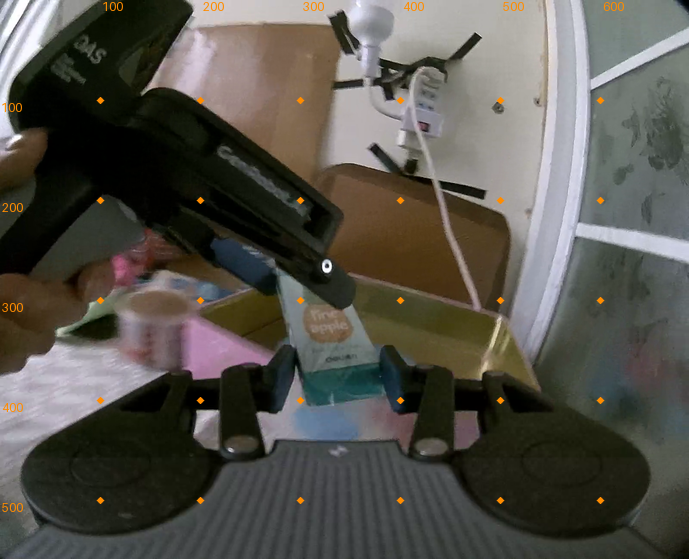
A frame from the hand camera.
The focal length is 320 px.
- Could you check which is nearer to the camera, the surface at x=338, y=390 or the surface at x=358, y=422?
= surface at x=338, y=390
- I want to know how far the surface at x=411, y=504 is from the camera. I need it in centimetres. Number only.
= 4.2
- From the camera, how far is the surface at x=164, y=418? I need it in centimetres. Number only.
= 5.8
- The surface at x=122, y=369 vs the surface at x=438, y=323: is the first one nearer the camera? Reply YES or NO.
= YES.
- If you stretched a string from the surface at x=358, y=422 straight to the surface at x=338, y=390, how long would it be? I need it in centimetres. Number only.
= 8.0
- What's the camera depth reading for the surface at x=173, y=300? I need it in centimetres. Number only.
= 29.2
